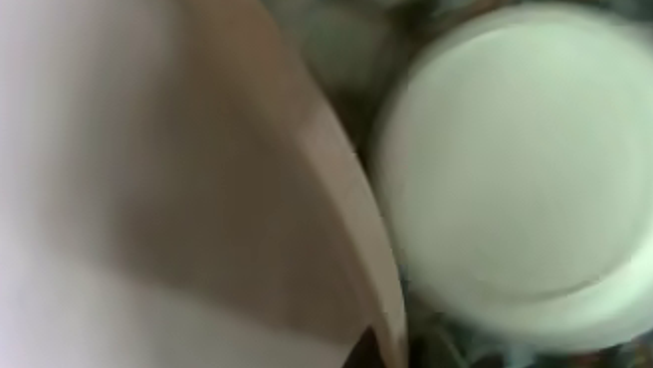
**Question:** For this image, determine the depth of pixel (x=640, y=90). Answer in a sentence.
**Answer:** Relative to the camera, pixel (x=640, y=90) sits at a depth of 6.5 inches.

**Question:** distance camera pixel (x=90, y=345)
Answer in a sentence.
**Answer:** The depth of pixel (x=90, y=345) is 5.7 inches.

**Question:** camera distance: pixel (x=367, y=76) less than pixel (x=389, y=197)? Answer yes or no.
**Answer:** No.

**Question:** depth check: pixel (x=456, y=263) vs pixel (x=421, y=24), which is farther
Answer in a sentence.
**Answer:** Of pixel (x=456, y=263) and pixel (x=421, y=24), the one farther from the camera is pixel (x=421, y=24).

